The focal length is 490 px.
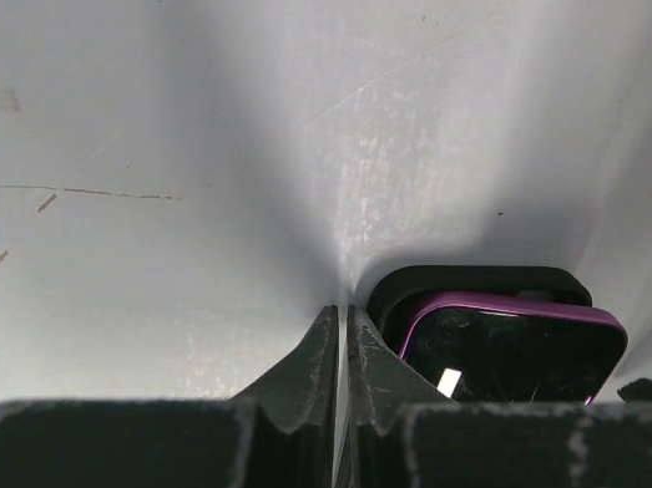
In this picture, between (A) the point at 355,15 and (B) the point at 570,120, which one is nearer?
(A) the point at 355,15

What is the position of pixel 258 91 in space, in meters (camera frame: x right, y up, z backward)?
(-0.016, 0.036, -0.114)

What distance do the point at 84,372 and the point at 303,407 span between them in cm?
9.6

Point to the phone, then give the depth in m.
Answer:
[512,349], 0.144 m

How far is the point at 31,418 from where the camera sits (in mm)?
33

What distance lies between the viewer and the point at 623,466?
29 mm

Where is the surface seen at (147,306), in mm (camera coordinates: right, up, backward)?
(-50, -17, -135)

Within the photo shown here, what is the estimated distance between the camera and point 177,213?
0.12m

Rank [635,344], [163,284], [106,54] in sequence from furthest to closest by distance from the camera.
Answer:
1. [635,344]
2. [163,284]
3. [106,54]

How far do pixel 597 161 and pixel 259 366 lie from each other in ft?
0.40

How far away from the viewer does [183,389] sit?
5.99 inches

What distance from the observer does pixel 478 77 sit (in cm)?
12.3

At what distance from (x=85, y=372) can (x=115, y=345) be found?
13 mm

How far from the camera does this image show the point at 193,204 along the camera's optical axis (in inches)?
4.88

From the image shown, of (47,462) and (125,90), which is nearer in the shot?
(47,462)

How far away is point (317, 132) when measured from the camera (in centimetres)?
12.1

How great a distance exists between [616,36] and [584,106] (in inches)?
0.73

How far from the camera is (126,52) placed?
105 mm
